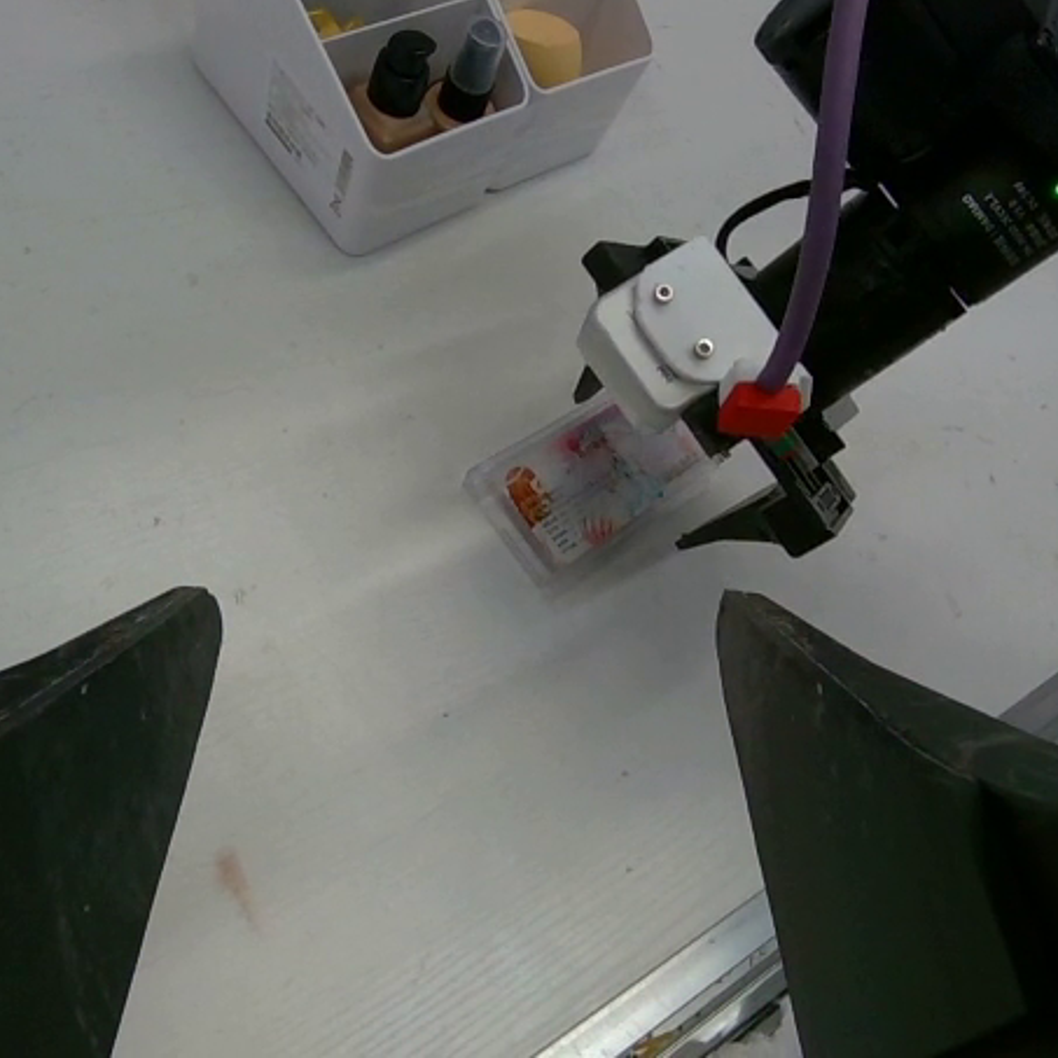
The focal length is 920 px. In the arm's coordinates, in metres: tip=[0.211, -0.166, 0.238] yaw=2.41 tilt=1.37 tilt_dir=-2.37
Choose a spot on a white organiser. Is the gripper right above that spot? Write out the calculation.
White organiser: at (283, 78)
Where the gripper would land: (280, 813)
Offset right in the picture ≈ -0.043 m
Offset up in the picture ≈ 0.298 m
Picture right, in the arm's axes = (cos(yaw), sin(yaw)) = (cos(2.41), sin(2.41)) = (-0.744, 0.668)
Picture up, in the arm's axes = (-sin(yaw), cos(yaw)) = (-0.668, -0.744)
Move = offset right · picture right + offset up · picture up = -0.043 · (-0.744, 0.668) + 0.298 · (-0.668, -0.744) = (-0.167, -0.250) m
Goal = tip + move = (0.211, -0.166) + (-0.167, -0.250) = (0.044, -0.416) m
Distance to move = √((-0.167)² + (-0.250)²) = 0.301 m
Lined up (within 0.02 m)? 0.301 ≥ 0.02, so no
